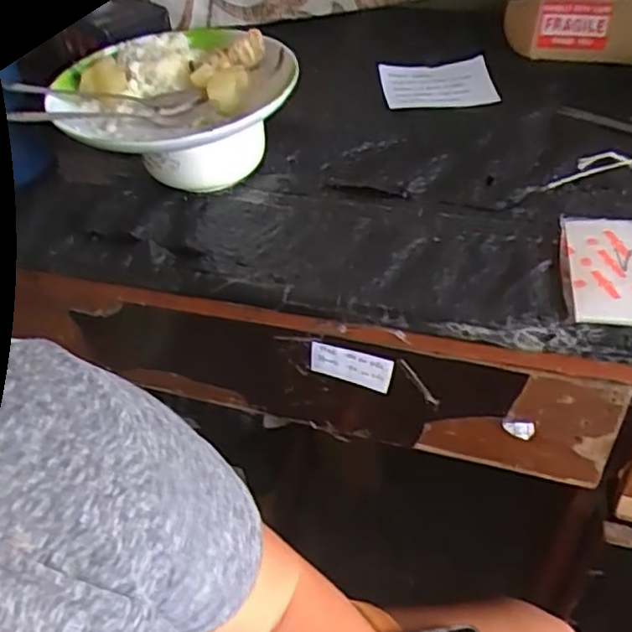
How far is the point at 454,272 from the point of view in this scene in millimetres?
526

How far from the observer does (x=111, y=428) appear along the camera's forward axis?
256mm

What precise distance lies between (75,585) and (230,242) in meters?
0.373

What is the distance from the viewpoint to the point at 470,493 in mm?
1063

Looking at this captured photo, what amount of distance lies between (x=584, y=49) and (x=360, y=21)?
0.907 ft

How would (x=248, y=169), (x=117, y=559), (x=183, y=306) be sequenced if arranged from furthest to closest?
(x=248, y=169) > (x=183, y=306) > (x=117, y=559)

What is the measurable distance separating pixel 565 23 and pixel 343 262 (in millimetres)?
442

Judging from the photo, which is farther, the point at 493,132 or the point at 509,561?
the point at 509,561

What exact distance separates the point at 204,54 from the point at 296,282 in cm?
25.2

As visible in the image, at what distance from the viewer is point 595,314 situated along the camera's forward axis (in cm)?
48.5

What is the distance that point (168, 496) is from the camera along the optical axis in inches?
10.99

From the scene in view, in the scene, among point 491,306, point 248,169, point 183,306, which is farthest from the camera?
point 248,169

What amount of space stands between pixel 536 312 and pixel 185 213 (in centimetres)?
31.5

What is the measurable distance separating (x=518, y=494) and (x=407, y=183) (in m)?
0.625

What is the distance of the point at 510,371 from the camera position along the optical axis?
50.7 centimetres

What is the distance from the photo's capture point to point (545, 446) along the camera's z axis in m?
0.536

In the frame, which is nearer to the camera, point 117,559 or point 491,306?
point 117,559

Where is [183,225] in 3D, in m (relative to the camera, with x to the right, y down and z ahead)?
(-0.117, -0.079, 0.587)

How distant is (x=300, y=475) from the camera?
117.9 cm

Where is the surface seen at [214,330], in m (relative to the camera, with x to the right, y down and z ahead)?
(-0.086, 0.013, 0.570)

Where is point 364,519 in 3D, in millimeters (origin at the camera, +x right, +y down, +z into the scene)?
(82, 348, 1140)

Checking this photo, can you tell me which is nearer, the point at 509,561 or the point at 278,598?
the point at 278,598

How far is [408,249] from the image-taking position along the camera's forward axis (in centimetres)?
55.1
